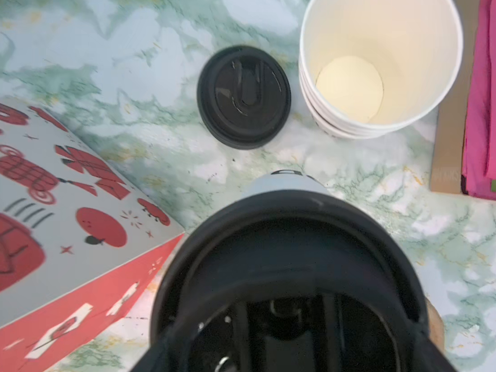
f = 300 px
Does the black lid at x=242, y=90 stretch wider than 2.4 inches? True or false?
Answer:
true
